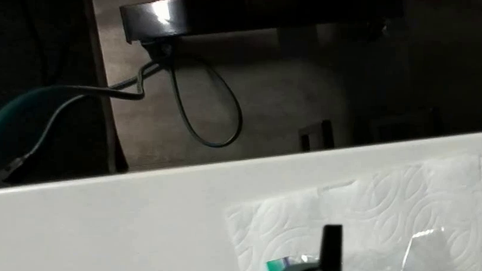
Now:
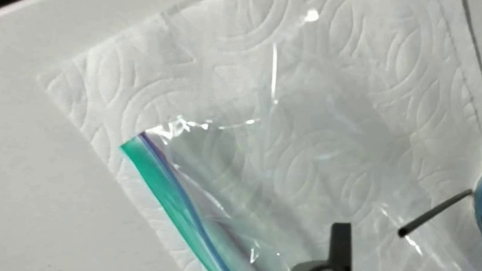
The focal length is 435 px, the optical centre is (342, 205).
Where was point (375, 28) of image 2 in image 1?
[443, 224]
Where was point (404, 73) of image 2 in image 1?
[455, 255]
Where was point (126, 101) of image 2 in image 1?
[274, 236]
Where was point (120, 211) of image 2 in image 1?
out of view
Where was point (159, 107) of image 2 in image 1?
[293, 244]
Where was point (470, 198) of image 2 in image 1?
out of view
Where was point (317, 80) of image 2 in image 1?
[399, 248]
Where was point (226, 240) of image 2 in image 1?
out of view
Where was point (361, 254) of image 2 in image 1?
out of view
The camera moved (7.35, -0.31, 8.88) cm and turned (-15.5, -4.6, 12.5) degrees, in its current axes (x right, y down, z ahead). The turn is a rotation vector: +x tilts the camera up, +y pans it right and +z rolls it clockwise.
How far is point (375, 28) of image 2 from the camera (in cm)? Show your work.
Match in image 1: (443, 224)
Lens distortion: small
Without the rotation = (443, 224) rotated by (15.5, 4.6, -12.5) degrees = (473, 77)
Shift in x = 473 - 375 = 98 px
Pixels from centre = 473 - 342 = 131 px
Depth = (focal length * move right - pixels from centre * move ahead) / shift = (435 * 7.35 - 131 * 8.88) / 98 = (3197.25 - 1163.28) / 98 = 2033.97 / 98 = 20.8 cm
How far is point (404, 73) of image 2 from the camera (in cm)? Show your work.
Match in image 1: (455, 255)
Lens distortion: small
Without the rotation = (455, 255) rotated by (15.5, 4.6, -12.5) degrees = (490, 106)
Shift in x = 490 - 404 = 86 px
Pixels from centre = 490 - 342 = 148 px
Depth = (focal length * move right - pixels from centre * move ahead) / shift = (435 * 7.35 - 148 * 8.88) / 86 = (3197.25 - 1314.24) / 86 = 1883.01 / 86 = 21.9 cm
